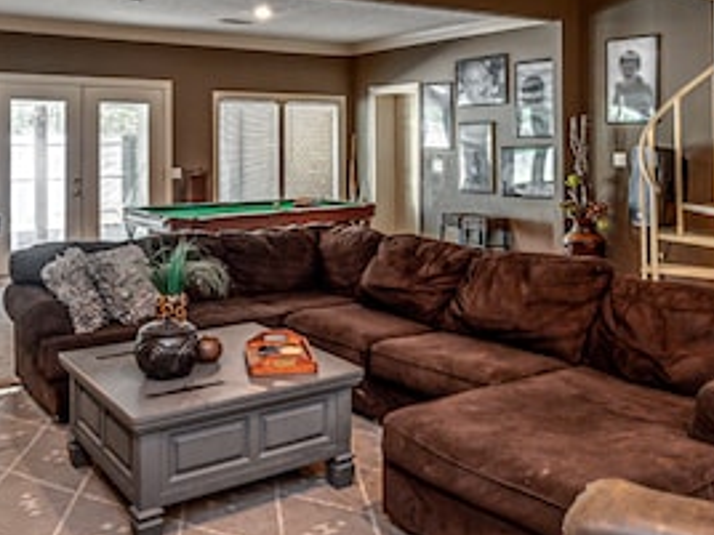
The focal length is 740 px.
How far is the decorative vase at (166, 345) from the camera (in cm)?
279.3
